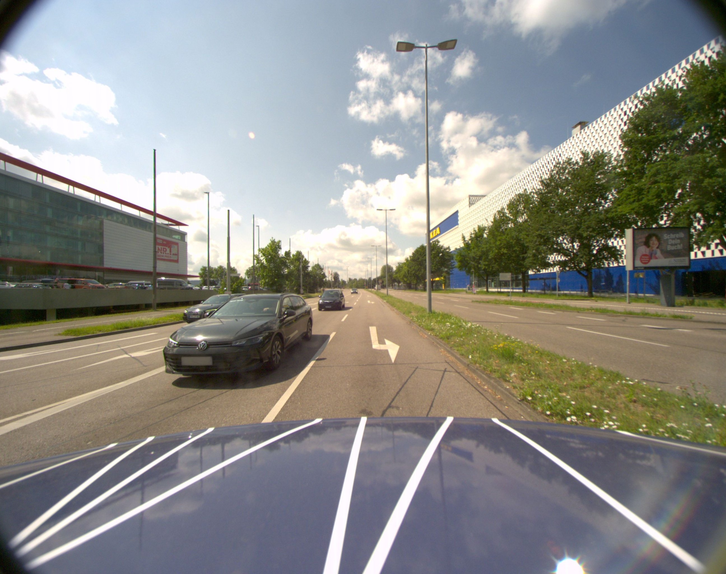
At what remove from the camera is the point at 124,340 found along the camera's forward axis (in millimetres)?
9544

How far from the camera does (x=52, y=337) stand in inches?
374

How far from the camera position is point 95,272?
72099mm

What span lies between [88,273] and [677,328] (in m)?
110

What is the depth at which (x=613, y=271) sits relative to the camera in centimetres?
3968

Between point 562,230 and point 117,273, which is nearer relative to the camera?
point 562,230

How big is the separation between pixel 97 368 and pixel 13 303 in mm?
17817

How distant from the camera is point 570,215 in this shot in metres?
29.2

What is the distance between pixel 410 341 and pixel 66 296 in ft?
74.4

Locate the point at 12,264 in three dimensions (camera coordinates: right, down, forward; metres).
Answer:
(-72.08, -5.26, 52.25)

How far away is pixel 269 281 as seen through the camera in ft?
148

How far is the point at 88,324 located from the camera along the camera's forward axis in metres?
12.5

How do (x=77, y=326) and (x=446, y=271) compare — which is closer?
(x=77, y=326)

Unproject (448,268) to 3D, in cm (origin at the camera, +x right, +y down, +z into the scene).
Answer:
(2439, -604, 7386)

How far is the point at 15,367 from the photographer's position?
20.5ft

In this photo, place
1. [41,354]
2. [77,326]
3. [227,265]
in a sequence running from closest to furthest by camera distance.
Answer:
[41,354], [77,326], [227,265]

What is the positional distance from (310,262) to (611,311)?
52.4 metres

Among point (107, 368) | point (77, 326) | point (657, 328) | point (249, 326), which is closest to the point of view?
point (249, 326)

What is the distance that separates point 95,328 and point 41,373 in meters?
7.26

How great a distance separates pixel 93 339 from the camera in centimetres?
943

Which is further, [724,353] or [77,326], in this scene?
[77,326]

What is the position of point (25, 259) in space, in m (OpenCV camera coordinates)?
(-67.65, -6.06, 50.85)

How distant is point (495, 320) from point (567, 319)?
4.22 meters
